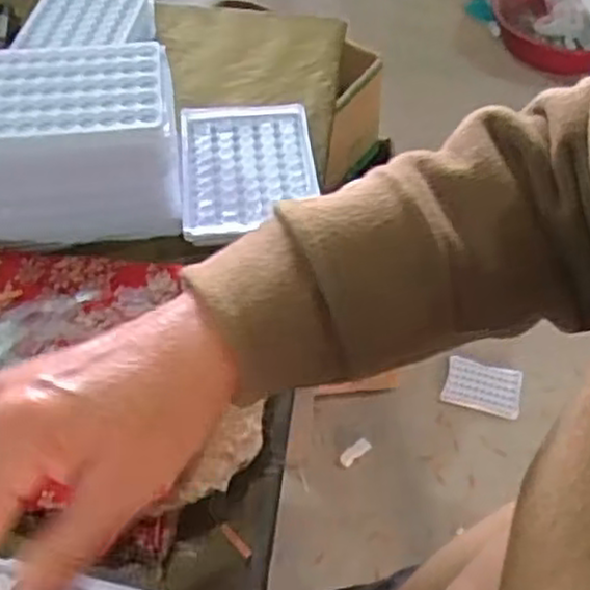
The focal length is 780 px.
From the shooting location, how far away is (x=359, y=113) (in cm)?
105.2

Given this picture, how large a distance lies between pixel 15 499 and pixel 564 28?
5.974ft

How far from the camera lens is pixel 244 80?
633 mm

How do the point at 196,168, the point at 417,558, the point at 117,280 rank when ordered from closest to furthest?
the point at 117,280, the point at 196,168, the point at 417,558

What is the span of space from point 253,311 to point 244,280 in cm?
1.5

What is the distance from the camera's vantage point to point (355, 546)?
3.619 ft

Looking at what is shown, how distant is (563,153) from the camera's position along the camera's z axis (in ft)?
1.09

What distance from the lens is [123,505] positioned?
279 mm

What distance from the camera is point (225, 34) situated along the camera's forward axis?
0.67 m

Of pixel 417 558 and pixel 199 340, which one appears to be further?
pixel 417 558

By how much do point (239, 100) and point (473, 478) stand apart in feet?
2.43

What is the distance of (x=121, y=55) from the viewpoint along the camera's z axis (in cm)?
48.3

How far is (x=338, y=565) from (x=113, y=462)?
88.6 cm

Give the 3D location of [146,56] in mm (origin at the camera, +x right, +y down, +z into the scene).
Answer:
(-92, -149, 483)

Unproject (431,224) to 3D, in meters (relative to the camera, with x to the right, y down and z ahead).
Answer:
(0.056, -0.029, 0.318)

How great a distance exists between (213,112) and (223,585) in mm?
340

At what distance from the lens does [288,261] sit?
0.31 metres

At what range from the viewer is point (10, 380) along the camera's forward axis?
0.28 m

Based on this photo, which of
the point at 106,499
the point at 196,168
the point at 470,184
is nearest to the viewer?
the point at 106,499

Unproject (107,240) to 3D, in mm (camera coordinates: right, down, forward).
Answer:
(-125, -37, 523)

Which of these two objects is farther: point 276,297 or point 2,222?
point 2,222

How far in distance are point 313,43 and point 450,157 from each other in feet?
1.14

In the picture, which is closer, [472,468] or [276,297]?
[276,297]
